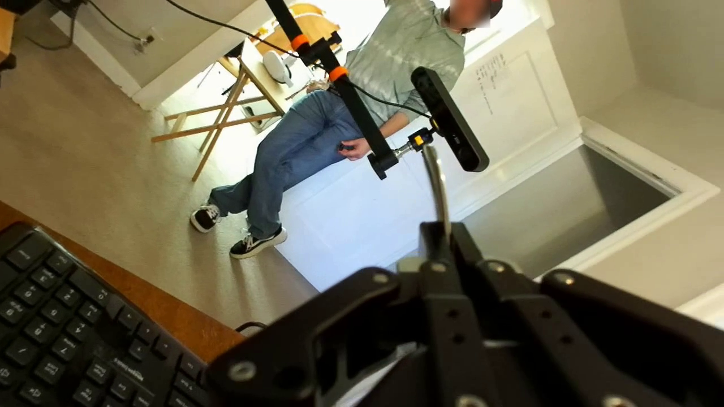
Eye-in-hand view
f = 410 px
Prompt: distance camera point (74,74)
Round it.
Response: 1.8 meters

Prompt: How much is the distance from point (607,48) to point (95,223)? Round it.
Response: 2.6 meters

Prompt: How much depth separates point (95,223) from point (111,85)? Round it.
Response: 0.6 meters

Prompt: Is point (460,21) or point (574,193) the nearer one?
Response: Point (460,21)

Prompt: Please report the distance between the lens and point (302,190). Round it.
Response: 2.5 meters

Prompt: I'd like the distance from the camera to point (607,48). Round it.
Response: 2.3 meters

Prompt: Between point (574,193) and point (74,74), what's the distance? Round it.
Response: 2.9 meters

